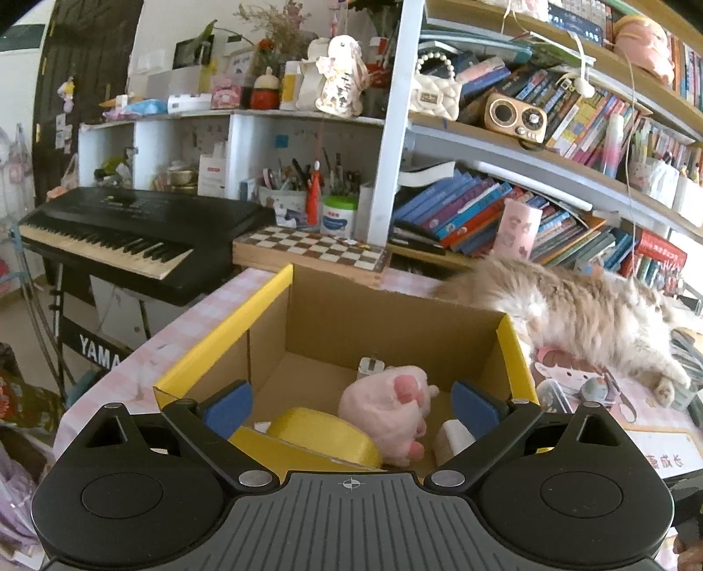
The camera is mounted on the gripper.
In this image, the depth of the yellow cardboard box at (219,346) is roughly 8.5 inches.
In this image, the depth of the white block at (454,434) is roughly 10.0 inches.
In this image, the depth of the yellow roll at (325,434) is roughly 7.2 inches.
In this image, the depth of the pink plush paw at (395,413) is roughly 9.3 inches.
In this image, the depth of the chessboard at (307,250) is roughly 22.4 inches.
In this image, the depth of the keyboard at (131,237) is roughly 23.1 inches.
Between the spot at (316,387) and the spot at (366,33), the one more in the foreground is the spot at (316,387).
